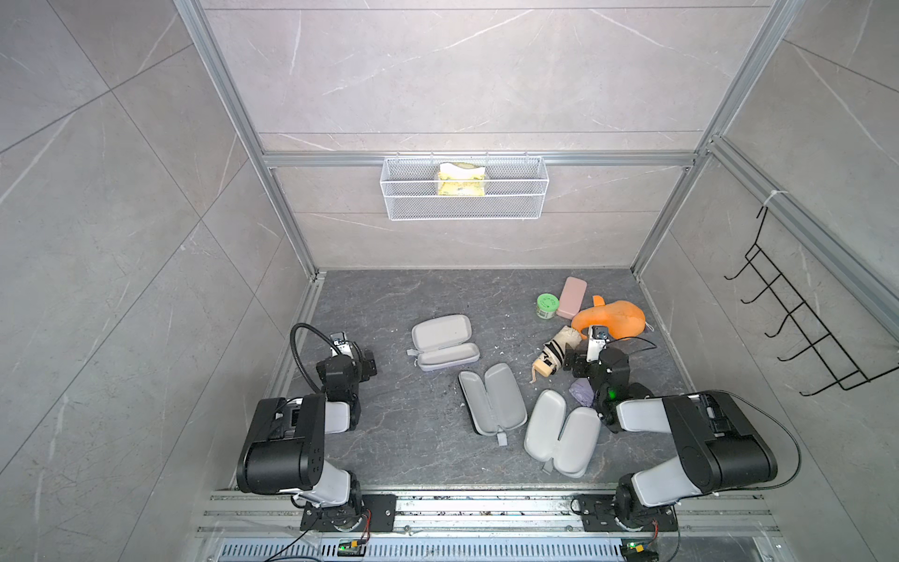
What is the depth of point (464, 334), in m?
1.041
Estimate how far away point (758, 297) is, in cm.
77.0
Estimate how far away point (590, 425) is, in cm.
87.5
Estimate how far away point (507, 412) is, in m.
0.895
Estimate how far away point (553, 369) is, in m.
0.952
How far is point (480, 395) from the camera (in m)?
0.927
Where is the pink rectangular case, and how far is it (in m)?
(573, 293), 1.128 m
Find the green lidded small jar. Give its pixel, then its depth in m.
(547, 304), 1.072 m
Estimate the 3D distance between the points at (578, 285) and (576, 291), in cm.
2.9
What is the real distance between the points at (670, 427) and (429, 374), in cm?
61.1
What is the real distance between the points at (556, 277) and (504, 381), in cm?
46.2
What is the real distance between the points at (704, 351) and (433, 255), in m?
0.883
